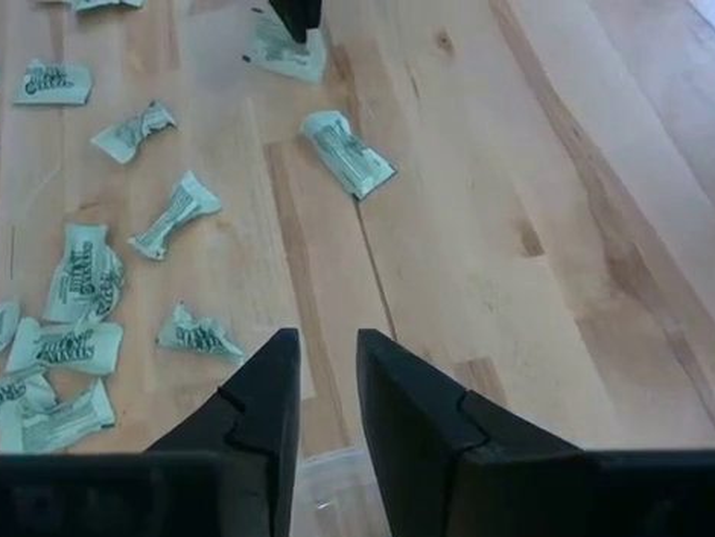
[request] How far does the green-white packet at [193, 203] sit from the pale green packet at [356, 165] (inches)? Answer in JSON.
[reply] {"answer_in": 3.8}
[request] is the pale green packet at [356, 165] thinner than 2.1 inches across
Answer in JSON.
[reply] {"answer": true}
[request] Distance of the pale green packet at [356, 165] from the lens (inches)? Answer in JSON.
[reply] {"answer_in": 11.2}
